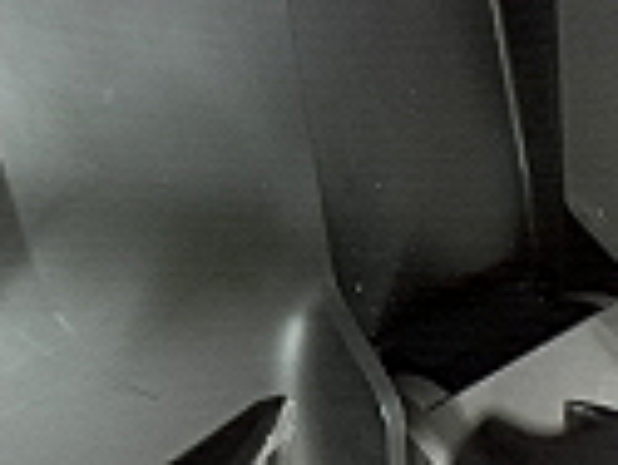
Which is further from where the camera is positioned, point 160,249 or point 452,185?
point 452,185

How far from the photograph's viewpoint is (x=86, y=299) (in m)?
0.183

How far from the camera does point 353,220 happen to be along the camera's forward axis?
0.269 m

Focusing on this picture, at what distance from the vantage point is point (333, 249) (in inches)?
10.36

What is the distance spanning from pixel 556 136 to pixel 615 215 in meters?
0.094

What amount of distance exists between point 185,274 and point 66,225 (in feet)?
0.163

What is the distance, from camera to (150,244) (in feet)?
0.632

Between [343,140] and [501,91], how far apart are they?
5.43 inches

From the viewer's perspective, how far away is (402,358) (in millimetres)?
256

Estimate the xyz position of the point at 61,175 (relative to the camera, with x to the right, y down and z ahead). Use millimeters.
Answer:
(-93, -21, 175)

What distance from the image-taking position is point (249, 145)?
0.207 metres

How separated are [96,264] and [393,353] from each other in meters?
0.167

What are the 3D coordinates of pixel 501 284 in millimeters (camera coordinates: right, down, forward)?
(146, 39, 325)

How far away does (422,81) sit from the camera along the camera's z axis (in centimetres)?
29.1

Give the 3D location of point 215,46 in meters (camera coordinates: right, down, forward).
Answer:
(-0.040, -0.080, 0.196)

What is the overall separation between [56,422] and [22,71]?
13.5cm

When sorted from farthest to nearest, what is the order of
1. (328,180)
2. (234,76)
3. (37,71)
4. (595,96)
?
(595,96) > (328,180) > (234,76) > (37,71)

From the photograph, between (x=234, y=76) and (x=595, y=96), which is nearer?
(x=234, y=76)

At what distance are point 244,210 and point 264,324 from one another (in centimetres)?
5.6

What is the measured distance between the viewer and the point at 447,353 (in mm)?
257

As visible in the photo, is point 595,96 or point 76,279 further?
point 595,96

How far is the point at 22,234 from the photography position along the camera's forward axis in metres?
0.171

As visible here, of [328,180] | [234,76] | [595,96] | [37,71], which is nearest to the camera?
[37,71]
